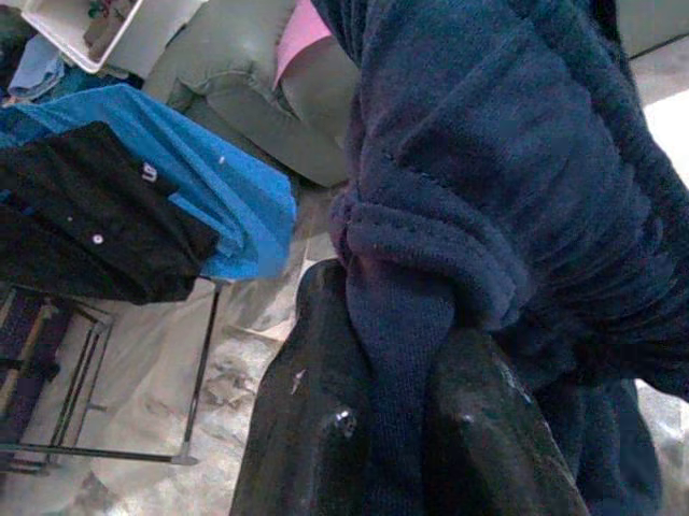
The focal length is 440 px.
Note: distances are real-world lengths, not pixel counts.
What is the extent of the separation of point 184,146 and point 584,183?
0.942m

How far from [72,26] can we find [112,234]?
2.250ft

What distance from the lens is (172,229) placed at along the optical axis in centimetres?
85.6

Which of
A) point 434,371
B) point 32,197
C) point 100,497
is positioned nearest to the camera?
point 434,371

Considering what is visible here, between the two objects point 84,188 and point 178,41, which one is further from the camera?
point 178,41

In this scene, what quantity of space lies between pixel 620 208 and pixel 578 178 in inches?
0.61

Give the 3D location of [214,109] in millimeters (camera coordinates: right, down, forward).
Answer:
(-319, -361, 1056)

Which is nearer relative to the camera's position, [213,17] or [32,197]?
[32,197]

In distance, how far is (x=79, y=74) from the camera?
3.646ft

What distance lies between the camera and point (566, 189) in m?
0.080

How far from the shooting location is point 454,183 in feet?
0.245

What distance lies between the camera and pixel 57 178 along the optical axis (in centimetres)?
74.3

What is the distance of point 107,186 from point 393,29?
84.4 cm

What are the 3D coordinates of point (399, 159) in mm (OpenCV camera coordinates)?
(9, -17, 73)

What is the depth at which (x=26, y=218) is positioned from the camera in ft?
2.434

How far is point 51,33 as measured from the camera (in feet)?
3.463

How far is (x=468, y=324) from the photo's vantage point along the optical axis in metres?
0.070

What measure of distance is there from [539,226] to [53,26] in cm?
136.7

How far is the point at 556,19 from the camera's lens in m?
0.077

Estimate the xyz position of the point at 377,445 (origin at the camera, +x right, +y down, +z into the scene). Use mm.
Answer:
(5, 28, 64)

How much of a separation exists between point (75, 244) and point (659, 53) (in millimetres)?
1248

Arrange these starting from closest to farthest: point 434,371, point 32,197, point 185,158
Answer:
1. point 434,371
2. point 32,197
3. point 185,158
